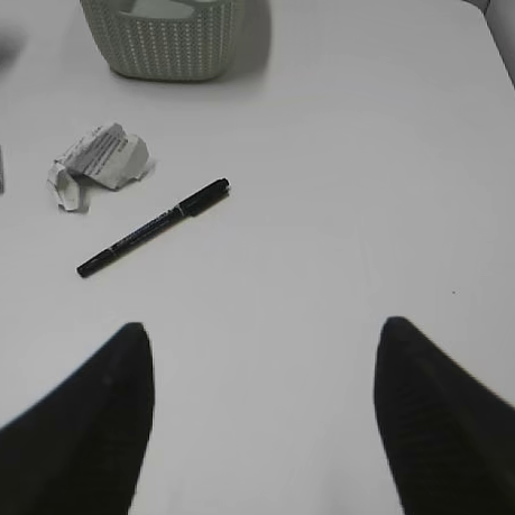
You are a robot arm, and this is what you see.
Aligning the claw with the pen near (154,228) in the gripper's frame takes 8.2cm left and 8.7cm down.
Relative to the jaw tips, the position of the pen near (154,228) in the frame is higher.
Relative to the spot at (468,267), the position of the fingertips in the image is lower.
